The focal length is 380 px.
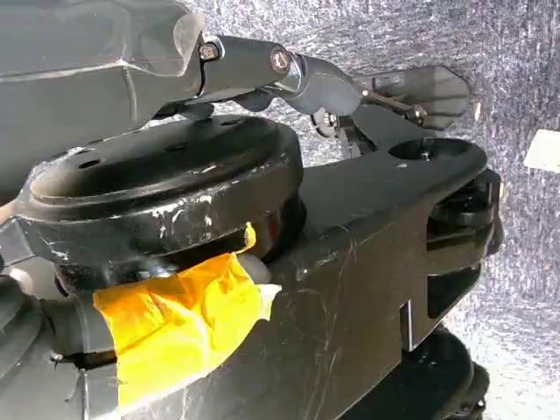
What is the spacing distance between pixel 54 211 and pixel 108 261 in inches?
0.95

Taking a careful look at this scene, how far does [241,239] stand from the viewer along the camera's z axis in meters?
0.13

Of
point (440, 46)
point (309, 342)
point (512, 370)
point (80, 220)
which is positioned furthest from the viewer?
point (512, 370)

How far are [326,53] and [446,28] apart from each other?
176 millimetres

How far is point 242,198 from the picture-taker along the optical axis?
12.6cm

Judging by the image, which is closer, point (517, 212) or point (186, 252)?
point (186, 252)

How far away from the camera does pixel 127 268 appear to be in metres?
0.12

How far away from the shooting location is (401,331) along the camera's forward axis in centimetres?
20.6

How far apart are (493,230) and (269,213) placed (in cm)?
16.5

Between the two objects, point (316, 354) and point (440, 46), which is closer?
point (316, 354)

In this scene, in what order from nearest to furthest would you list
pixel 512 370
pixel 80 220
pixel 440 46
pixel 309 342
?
pixel 80 220 → pixel 309 342 → pixel 440 46 → pixel 512 370

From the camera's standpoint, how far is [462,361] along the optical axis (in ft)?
1.07

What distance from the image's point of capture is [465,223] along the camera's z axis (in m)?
0.22

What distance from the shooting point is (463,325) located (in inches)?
30.76

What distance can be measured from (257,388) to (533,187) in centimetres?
62.4

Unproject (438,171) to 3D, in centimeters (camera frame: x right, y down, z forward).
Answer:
(8.9, -2.2, 21.6)

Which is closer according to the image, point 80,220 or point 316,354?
point 80,220

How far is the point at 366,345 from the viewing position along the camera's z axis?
184 millimetres

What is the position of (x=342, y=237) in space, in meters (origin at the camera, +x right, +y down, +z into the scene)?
(0.026, 0.012, 0.158)

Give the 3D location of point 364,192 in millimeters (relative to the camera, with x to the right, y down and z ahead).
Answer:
(43, -9, 195)

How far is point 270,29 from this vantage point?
0.63 metres

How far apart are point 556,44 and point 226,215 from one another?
1.940 ft

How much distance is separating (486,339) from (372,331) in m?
0.73
